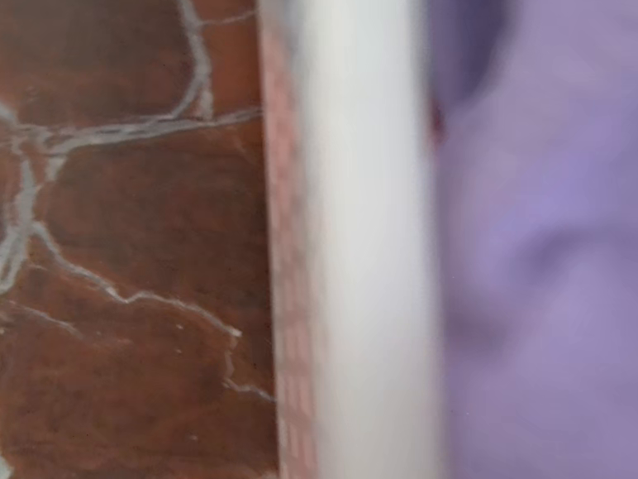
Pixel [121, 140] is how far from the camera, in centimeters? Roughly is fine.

It's 15 centimeters away.

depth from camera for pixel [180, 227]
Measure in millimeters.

Roughly 155 millimeters from the viewpoint.

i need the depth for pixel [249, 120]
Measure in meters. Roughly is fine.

About 0.17 meters.

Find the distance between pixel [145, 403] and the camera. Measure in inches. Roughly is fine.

About 6 inches from the camera.

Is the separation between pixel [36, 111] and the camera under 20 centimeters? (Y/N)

Y

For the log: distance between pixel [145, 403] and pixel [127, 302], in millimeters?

They're about 25 millimeters apart.

